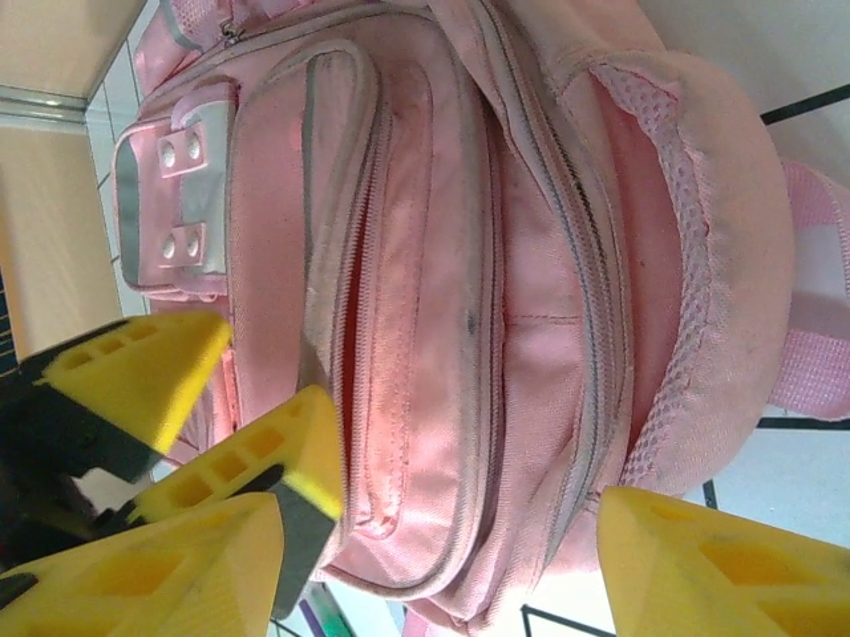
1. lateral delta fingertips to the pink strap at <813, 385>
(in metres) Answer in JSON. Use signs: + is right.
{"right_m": 0.123}
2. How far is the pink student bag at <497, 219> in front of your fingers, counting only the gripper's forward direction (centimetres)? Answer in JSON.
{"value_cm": 9.9}
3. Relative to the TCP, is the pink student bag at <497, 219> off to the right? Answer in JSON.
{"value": true}
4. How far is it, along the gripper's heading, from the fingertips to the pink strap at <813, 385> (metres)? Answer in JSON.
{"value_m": 0.074}
